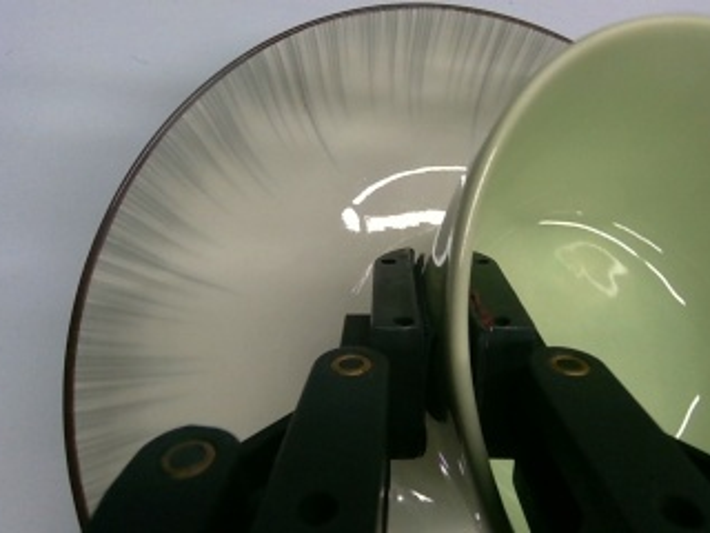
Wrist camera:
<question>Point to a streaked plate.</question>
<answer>column 249, row 223</answer>
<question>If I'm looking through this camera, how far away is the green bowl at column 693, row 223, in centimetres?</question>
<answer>13</answer>
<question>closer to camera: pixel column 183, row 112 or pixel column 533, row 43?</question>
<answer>pixel column 183, row 112</answer>
